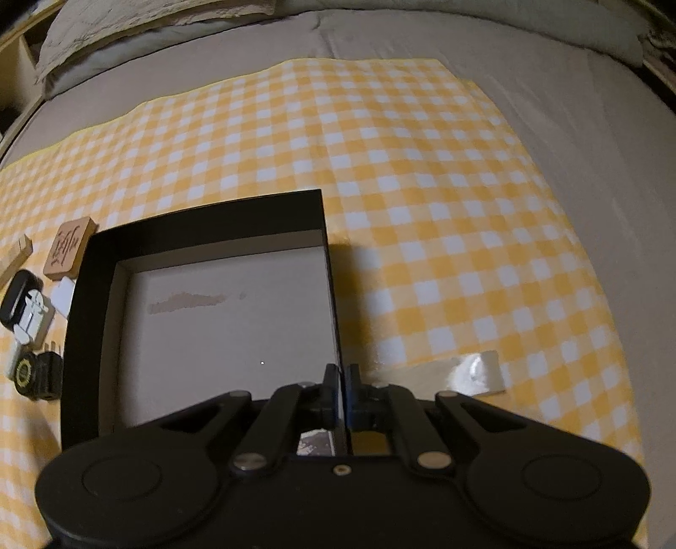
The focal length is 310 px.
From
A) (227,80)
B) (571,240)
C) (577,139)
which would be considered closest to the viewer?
(571,240)

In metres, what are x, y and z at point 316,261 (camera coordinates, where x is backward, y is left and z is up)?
(-0.254, 0.023, 0.026)

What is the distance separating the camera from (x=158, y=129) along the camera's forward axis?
35.2 cm

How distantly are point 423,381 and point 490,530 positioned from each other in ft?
0.595

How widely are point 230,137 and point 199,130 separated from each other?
0.200ft

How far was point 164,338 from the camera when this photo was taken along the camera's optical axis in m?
0.228

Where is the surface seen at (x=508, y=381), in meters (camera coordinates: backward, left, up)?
(-0.213, -0.126, -0.068)

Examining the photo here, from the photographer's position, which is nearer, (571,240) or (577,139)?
(571,240)

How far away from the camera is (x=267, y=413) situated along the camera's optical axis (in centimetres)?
7.7

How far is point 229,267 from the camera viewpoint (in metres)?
0.252

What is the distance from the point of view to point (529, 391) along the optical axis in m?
0.209

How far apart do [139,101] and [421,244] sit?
552mm

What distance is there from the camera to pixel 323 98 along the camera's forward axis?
34.9cm

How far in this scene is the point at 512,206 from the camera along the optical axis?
0.283 m

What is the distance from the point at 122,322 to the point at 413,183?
0.305 m

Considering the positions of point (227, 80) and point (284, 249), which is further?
point (227, 80)

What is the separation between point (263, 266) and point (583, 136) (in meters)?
0.512

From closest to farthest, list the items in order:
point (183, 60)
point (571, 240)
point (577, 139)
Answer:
point (571, 240), point (577, 139), point (183, 60)

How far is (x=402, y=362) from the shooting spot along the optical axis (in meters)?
0.221

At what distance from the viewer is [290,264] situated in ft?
0.830

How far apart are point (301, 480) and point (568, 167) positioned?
0.450 metres

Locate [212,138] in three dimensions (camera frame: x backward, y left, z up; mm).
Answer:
(-331, 163, 191)

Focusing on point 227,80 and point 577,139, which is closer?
point 577,139
